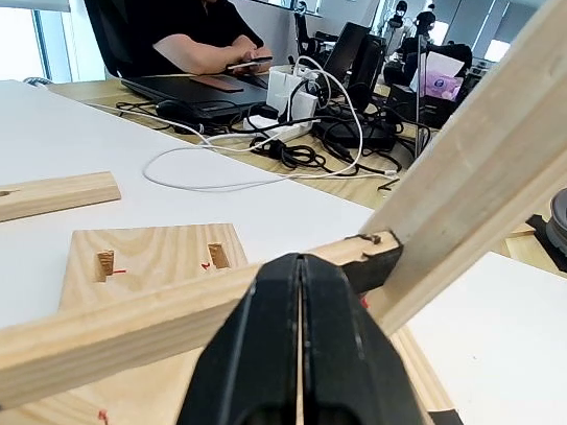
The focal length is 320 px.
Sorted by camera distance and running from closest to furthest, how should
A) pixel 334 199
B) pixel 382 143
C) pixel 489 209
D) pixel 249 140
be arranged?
pixel 489 209 → pixel 334 199 → pixel 249 140 → pixel 382 143

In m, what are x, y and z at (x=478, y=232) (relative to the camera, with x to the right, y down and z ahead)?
(0.059, 0.006, 0.093)

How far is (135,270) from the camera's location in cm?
23.1

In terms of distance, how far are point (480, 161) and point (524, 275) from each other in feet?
1.30

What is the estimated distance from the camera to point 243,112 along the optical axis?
678 millimetres

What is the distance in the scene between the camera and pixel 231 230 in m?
0.29

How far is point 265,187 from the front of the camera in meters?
0.43

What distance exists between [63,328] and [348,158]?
584 mm

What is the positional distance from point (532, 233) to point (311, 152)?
0.40m

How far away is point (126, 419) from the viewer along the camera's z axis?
6.06 inches

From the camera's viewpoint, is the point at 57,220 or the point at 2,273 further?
the point at 57,220

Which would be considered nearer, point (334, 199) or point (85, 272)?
point (85, 272)

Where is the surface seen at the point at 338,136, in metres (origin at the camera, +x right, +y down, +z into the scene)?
(0.118, -0.160, 0.682)

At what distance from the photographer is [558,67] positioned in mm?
79

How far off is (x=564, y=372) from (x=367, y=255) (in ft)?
0.98

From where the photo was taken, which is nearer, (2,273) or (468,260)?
(468,260)

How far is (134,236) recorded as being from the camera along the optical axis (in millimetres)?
261

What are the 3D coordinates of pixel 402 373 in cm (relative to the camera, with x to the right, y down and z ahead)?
(2.2, 3.0, 5.6)

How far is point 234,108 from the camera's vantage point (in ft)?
2.20

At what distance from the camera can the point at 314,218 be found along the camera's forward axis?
389mm

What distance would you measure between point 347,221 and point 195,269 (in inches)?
8.64

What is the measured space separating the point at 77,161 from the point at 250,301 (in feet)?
1.29

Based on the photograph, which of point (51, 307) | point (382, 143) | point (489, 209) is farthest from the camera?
point (382, 143)
